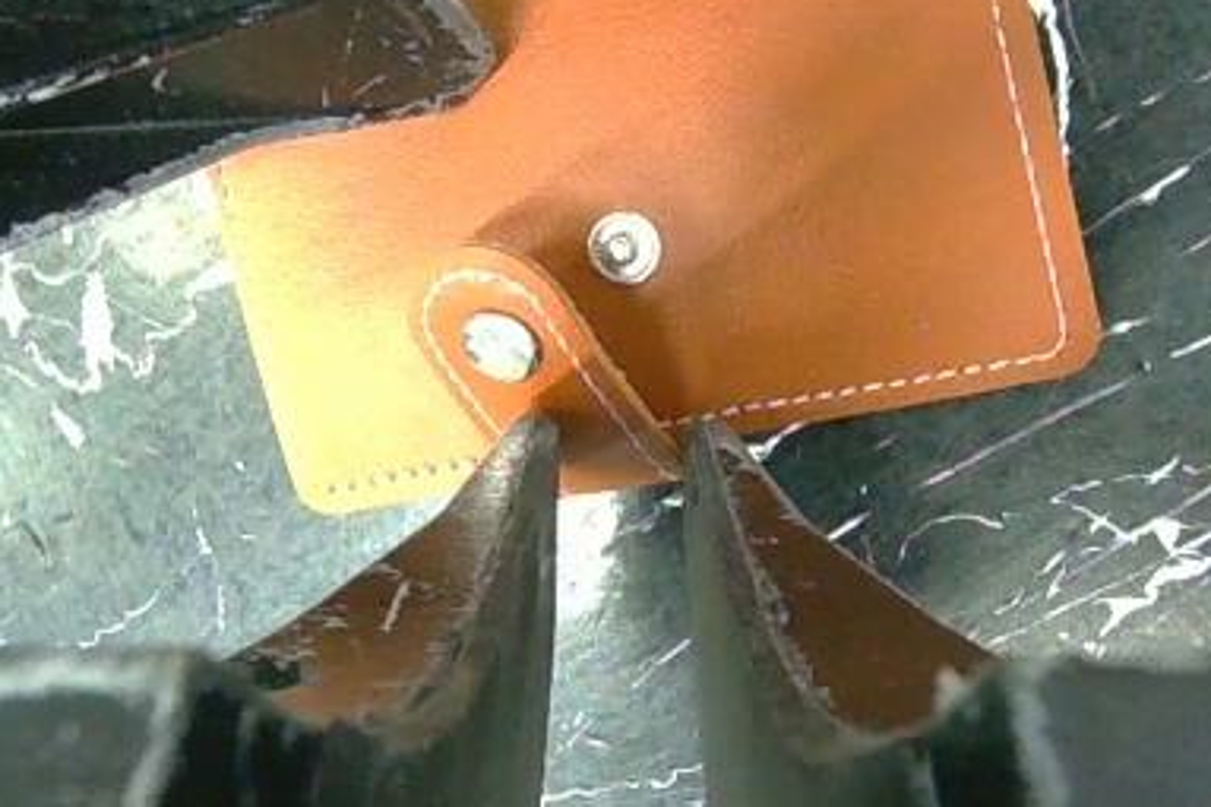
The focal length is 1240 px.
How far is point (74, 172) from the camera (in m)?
0.120
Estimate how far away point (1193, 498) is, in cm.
15.6
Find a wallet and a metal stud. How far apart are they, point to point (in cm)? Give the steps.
Wallet: at (747, 188), depth ≈ 14.7 cm
Metal stud: at (621, 242), depth ≈ 15.1 cm
Offset in the image plane ≈ 1.6 cm
Depth offset = 15.1 − 14.7 = 0.4 cm
Straight-line distance = √(offset in the image plane² + depth offset²) = √(1.6² + 0.4²) = 1.6 cm
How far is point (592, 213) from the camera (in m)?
0.151
